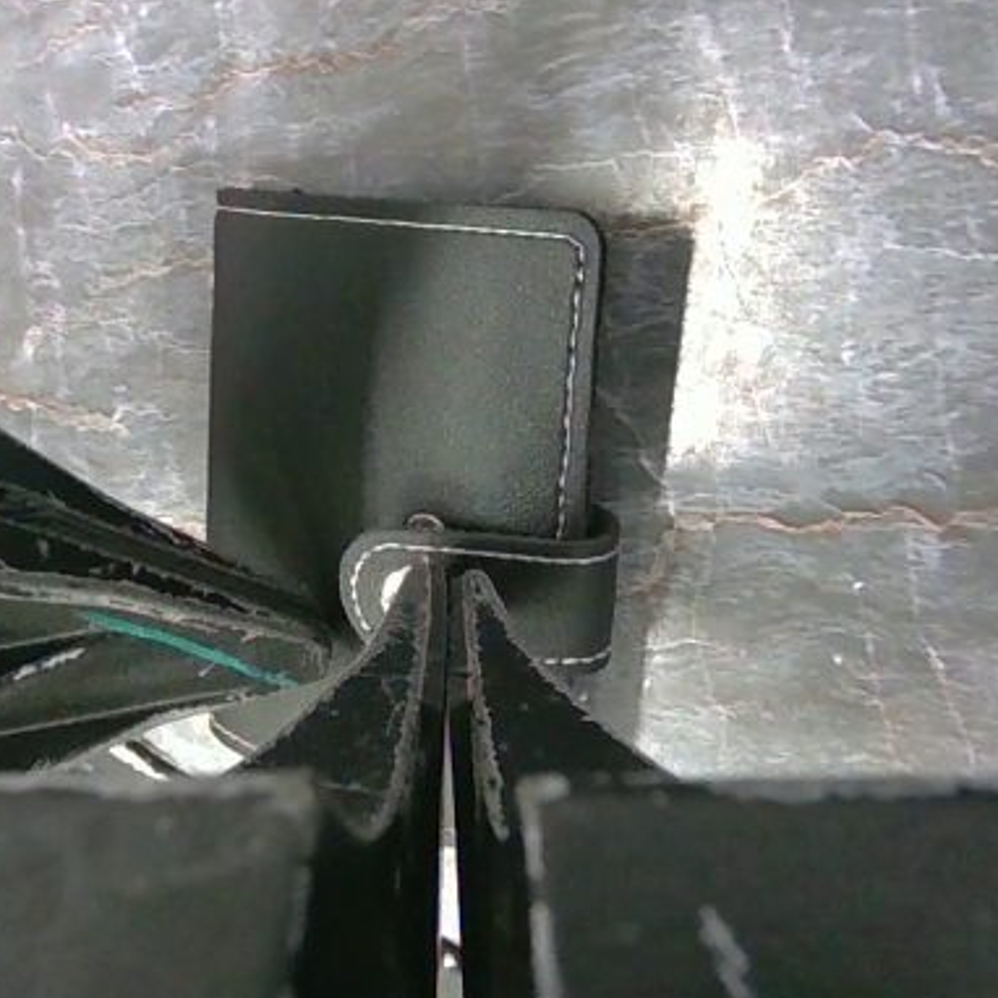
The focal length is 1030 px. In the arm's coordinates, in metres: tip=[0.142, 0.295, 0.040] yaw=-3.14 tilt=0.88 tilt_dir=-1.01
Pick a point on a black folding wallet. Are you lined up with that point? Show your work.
Black folding wallet: at (398, 346)
Spot straight below the gripper: (539, 552)
Offset right in the picture ≈ -0.014 m
Offset up in the picture ≈ 0.035 m
Picture right, in the arm's axes = (cos(yaw), sin(yaw)) = (cos(-3.14), sin(-3.14)) = (-1.000, -0.002)
Picture up, in the arm's axes = (-sin(yaw), cos(yaw)) = (0.002, -1.000)
Move = offset right * picture right + offset up * picture up = -0.014 * (-1.000, -0.002) + 0.035 * (0.002, -1.000) = (0.014, -0.035) m
Goal = tip + move = (0.142, 0.295) + (0.014, -0.035) = (0.156, 0.260) m
Distance to move = sqrt(0.014^2 + (-0.035)^2) = 0.038 m
Lined up (within 0.02 m)? 0.038 >= 0.02, so no
